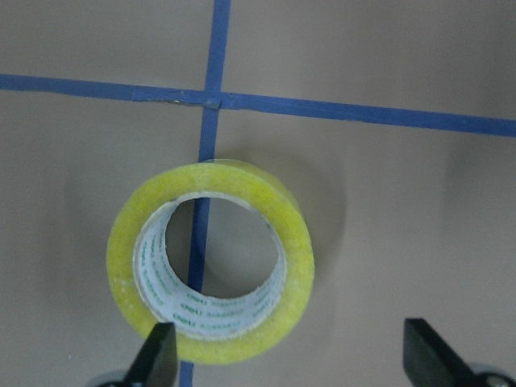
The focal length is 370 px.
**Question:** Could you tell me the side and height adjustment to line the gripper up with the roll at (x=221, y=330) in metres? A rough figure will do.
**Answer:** 0.03 to the left, then 0.02 down

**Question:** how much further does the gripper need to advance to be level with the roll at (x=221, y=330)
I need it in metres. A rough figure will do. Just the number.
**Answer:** 0.05

